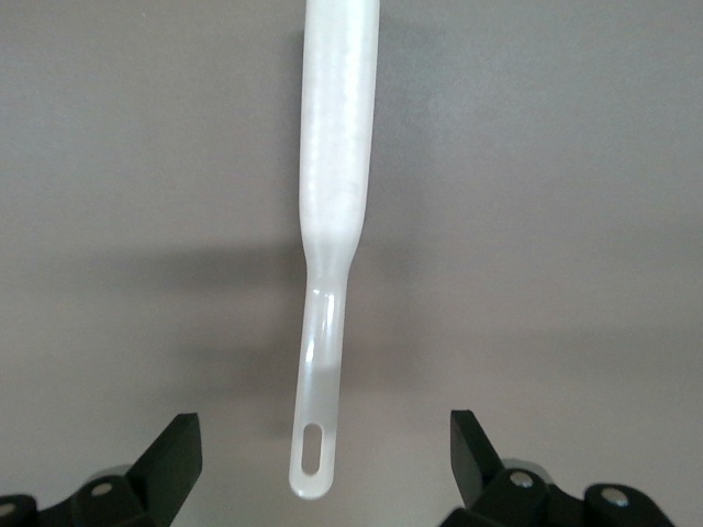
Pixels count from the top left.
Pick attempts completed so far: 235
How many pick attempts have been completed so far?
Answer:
235 pick attempts
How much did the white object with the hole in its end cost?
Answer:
The photo can't tell me what it cost.
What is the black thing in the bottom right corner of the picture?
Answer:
A gripper finger
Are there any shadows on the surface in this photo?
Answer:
Yes, soft, blurry shadows fall across the grey surface.
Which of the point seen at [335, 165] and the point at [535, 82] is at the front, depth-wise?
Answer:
point seen at [335, 165]
